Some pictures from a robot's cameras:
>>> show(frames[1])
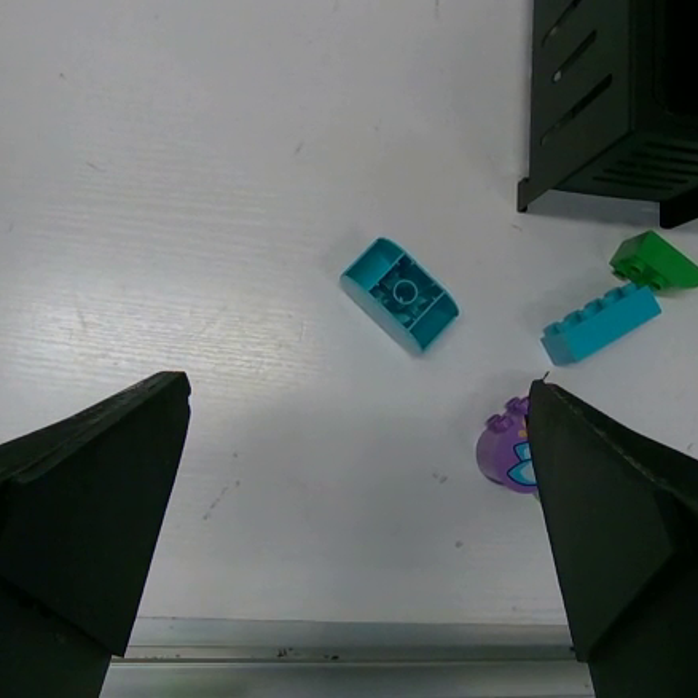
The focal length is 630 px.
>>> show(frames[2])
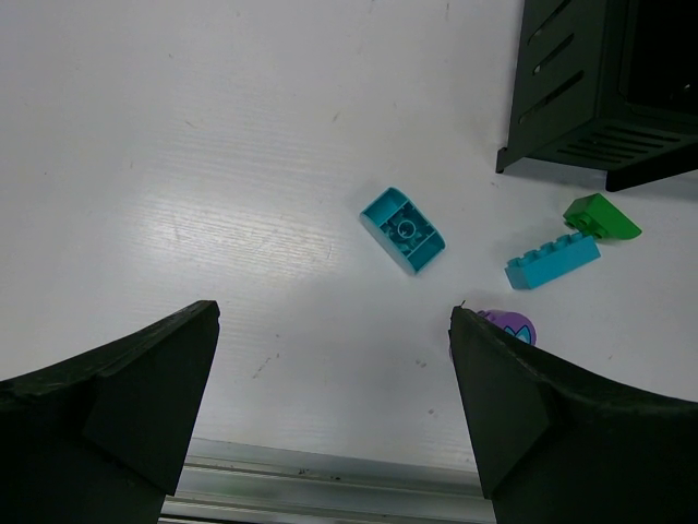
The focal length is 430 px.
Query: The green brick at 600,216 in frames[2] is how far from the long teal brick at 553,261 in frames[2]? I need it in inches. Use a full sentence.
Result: A straight line from the long teal brick at 553,261 in frames[2] to the green brick at 600,216 in frames[2] would be 2.1 inches long.
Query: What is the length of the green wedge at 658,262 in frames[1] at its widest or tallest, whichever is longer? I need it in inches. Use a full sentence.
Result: The length of the green wedge at 658,262 in frames[1] is about 1.8 inches.
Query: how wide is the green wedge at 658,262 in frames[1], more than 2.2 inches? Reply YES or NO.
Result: NO
